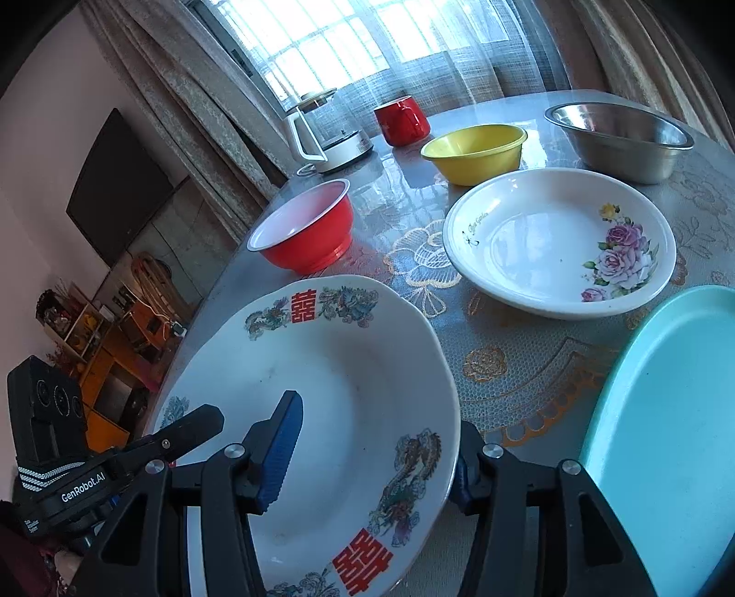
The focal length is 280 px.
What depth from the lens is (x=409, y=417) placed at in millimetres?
101

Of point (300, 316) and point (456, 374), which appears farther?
point (300, 316)

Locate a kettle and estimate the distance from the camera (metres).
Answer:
(322, 133), 0.500 metres

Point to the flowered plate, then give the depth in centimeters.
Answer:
(561, 244), 15.0 centimeters

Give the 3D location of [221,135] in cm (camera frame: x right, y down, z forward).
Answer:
(-47.6, -62.8, 72.0)

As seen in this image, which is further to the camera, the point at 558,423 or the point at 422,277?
the point at 422,277

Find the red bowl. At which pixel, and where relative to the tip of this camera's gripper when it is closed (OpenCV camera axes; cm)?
[303,230], offset (-4.7, -10.8, 8.5)

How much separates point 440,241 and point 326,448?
17.0cm

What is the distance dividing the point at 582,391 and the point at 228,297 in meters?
0.38

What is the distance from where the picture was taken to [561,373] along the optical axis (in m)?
0.10

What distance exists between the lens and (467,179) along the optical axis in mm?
234

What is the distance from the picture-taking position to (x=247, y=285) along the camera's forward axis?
1.097 ft

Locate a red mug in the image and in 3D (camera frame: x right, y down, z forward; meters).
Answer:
(402, 121), at (0.072, -0.347, 0.399)

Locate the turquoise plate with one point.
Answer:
(666,436)

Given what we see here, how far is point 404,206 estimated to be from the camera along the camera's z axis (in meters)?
0.28

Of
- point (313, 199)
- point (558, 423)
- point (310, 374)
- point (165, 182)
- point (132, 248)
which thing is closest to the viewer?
point (558, 423)

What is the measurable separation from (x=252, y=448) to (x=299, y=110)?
56.2cm

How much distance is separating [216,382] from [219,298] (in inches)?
8.77

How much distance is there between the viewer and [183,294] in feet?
5.01

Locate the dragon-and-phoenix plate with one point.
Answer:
[322, 413]

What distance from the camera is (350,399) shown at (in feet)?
0.47

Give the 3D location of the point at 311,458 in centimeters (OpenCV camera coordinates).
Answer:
(-2.6, 7.2, 13.4)

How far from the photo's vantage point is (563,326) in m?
0.12
